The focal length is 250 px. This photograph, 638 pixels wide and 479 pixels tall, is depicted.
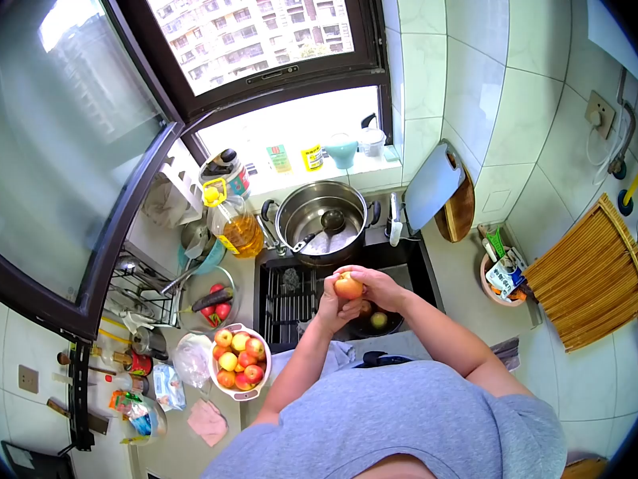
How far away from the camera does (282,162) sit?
2.838 ft

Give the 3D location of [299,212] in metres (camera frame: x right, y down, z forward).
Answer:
(-0.071, -0.101, 0.913)

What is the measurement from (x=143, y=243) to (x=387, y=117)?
3.453 feet

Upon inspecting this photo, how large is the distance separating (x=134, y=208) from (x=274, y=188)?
21.52 inches

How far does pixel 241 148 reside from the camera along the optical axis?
834 mm

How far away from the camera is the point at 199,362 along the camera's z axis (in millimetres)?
671

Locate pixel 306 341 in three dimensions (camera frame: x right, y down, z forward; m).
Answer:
(-0.023, 0.207, 0.468)

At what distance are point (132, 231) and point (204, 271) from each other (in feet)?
1.06

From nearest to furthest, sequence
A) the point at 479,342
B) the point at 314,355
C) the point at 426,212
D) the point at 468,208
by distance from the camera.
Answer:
1. the point at 479,342
2. the point at 314,355
3. the point at 468,208
4. the point at 426,212

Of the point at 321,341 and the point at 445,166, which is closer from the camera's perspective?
the point at 321,341

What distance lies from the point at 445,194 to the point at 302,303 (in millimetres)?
650

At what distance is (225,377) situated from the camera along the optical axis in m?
0.63

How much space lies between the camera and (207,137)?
2.740 ft

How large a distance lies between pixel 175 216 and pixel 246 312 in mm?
442

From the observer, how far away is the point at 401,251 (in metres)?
1.04

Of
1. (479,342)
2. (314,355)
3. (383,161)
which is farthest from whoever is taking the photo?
(383,161)

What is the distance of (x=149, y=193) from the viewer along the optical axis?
738 mm

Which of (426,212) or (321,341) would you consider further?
(426,212)

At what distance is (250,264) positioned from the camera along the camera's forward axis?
0.95 m

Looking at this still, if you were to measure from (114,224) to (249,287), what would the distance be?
56.7 cm

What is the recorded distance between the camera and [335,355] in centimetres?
70.9

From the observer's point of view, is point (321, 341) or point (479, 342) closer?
point (479, 342)

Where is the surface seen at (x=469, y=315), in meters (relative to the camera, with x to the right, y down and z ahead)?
(0.545, 0.272, 0.734)
